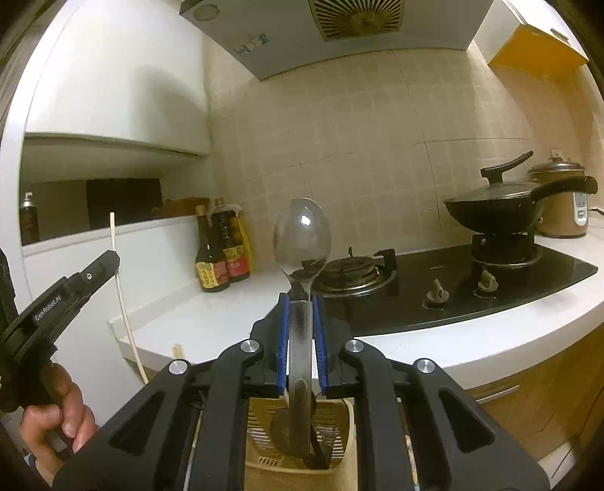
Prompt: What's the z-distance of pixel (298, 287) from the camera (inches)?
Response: The depth is 4.6 inches.

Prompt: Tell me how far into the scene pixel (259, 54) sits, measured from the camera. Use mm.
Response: Close to 589 millimetres.

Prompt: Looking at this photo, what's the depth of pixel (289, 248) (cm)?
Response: About 12.3 centimetres from the camera.

